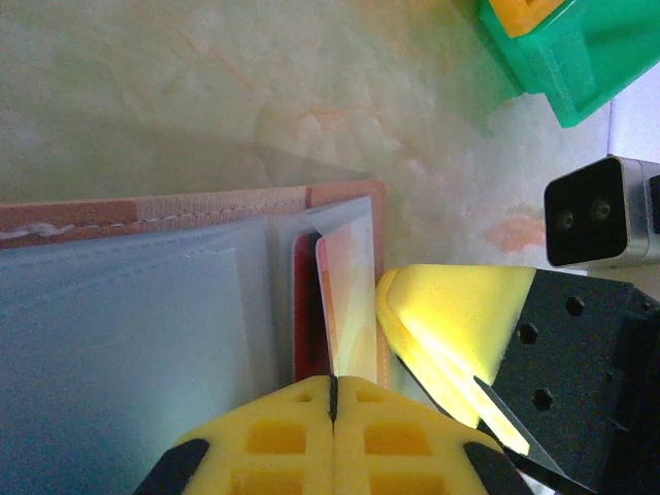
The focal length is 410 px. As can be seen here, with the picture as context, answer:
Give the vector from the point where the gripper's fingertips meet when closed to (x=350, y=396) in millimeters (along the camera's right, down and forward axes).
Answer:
(3, -1, -16)

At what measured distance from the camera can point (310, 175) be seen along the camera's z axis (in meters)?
0.126

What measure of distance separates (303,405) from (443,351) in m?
0.056

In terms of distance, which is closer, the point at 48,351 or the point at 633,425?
the point at 48,351

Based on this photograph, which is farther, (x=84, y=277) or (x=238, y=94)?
(x=238, y=94)

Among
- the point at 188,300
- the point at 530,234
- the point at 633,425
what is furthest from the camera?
the point at 530,234

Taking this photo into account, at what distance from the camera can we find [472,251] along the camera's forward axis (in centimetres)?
22.8

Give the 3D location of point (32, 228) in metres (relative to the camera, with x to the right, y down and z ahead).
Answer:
(-0.053, -0.003, 0.071)

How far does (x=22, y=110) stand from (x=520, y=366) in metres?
0.125

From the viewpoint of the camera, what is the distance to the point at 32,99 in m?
0.071

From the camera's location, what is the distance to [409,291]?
0.128 metres

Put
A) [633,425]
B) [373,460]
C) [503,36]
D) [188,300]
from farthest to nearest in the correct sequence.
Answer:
[503,36], [633,425], [188,300], [373,460]

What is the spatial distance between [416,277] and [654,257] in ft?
0.316

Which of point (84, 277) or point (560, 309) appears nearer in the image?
point (84, 277)

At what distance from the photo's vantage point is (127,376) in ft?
0.266

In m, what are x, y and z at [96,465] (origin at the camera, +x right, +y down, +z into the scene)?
(-0.045, 0.042, 0.078)

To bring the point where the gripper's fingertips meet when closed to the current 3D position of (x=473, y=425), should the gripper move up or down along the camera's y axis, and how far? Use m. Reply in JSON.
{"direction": "down", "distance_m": 0.033}

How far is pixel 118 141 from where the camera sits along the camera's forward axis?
8.2 centimetres

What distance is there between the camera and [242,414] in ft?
0.235

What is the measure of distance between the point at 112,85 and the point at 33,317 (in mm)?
47

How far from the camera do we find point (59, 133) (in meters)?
0.075

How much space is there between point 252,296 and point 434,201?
0.376ft

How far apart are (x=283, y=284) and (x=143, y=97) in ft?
0.184

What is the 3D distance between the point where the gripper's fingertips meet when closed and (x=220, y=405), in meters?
0.029

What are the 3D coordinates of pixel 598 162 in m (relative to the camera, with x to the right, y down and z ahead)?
(0.111, -0.035, 0.166)

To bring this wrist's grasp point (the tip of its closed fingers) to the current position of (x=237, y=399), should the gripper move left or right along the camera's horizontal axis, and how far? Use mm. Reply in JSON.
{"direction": "left", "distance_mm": 24}

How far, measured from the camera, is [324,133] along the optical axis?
0.426 feet
